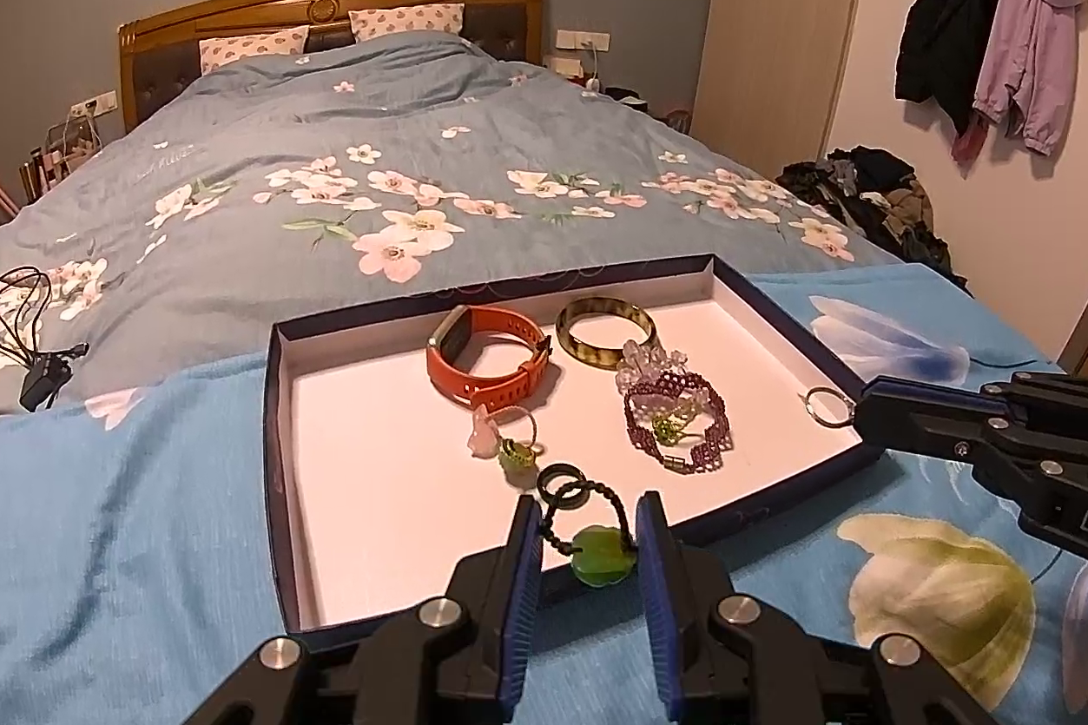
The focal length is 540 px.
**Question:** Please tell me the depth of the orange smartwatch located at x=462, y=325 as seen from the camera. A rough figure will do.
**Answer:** 29 centimetres

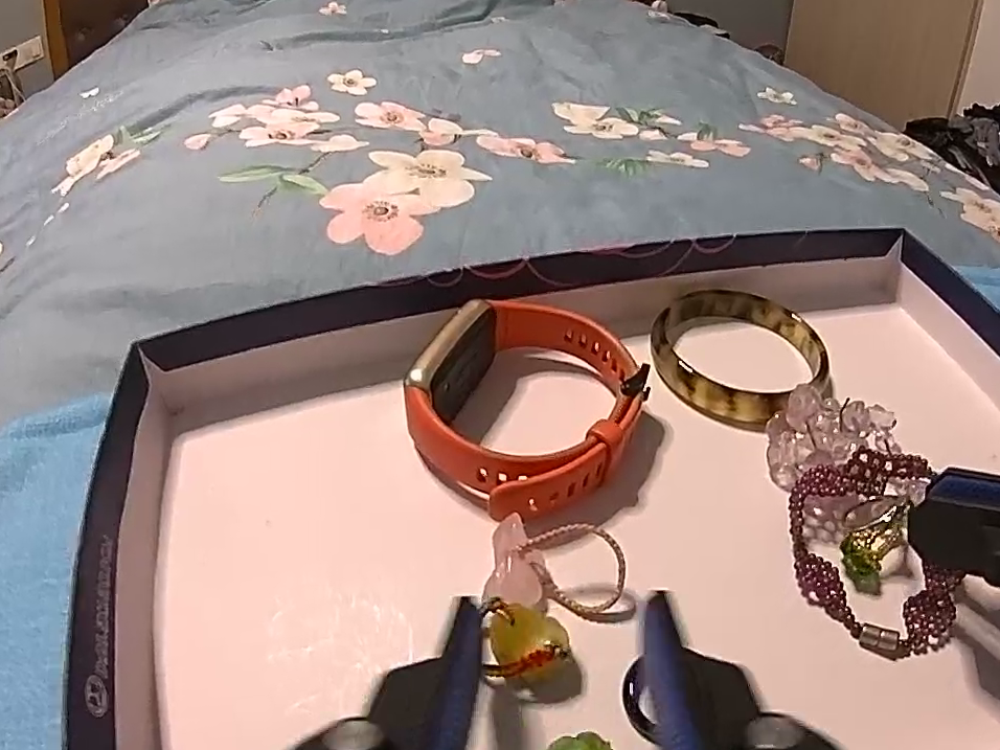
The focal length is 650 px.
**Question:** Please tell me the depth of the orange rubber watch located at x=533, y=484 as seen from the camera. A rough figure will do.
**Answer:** 15 centimetres

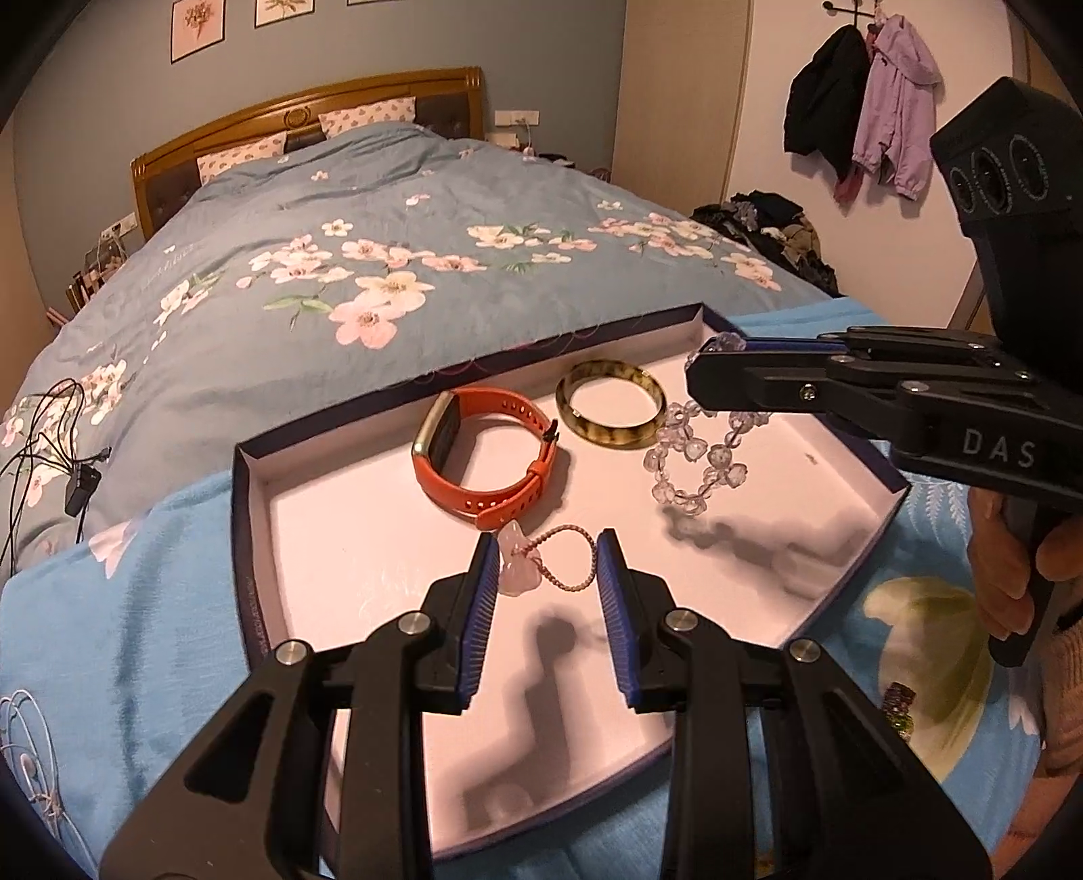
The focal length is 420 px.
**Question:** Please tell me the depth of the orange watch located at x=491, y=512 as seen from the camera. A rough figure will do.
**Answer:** 16 centimetres

